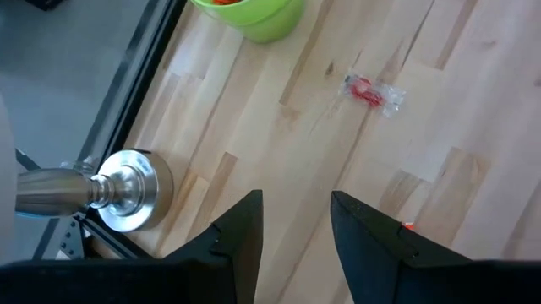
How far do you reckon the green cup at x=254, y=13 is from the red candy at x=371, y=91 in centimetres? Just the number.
17.1
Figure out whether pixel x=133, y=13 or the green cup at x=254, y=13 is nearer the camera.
green cup at x=254, y=13
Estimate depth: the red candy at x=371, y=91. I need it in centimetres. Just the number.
34.8
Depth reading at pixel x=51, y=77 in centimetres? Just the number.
183.7
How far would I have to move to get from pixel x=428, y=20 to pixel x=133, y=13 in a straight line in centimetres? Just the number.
180.5
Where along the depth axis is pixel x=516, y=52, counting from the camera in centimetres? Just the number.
30.2
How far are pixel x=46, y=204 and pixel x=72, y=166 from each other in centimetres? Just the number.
20.4
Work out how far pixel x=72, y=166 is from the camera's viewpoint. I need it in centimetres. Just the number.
47.1
